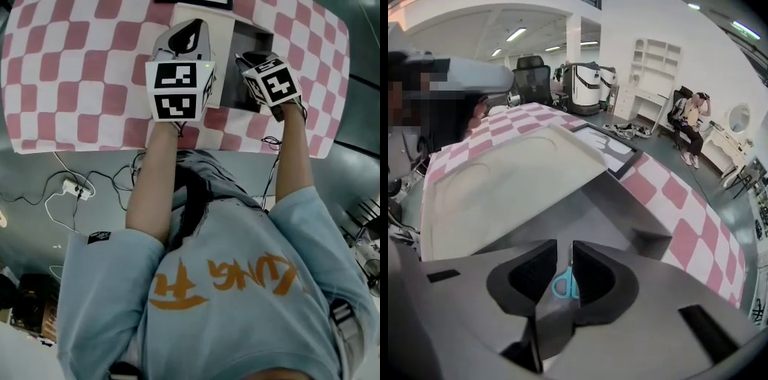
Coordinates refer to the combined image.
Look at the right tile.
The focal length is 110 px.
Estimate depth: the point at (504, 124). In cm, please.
34.0 cm
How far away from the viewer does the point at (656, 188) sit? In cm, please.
22.0 cm
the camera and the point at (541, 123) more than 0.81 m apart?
no
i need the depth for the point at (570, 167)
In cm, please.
13.4 cm
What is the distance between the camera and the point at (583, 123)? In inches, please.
14.4 in
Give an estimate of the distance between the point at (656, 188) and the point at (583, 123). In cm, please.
31.0 cm
